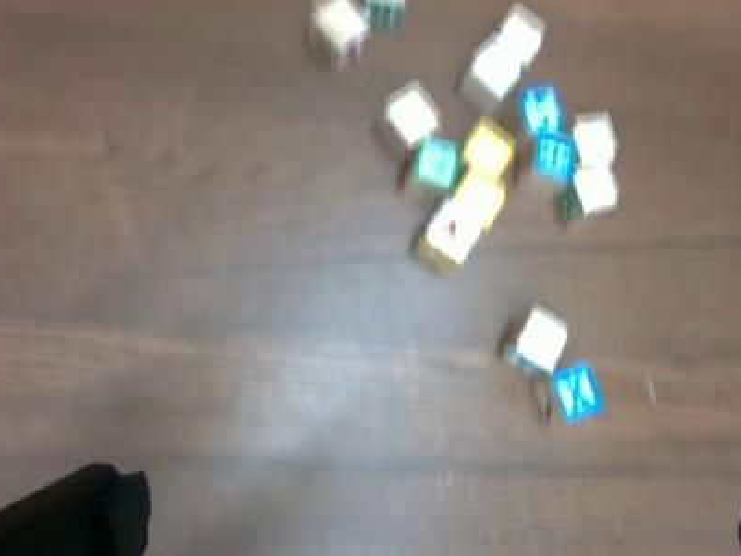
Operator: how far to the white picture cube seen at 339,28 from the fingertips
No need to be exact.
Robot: About 15 inches.
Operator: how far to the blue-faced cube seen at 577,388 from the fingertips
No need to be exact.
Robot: About 13 inches.
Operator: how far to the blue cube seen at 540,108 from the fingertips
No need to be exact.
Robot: About 15 inches.
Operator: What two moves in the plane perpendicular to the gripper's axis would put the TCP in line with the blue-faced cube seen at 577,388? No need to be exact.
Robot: Right 4 inches and down 6 inches.
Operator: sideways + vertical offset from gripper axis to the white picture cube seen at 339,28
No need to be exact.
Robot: Left 2 inches and up 2 inches.
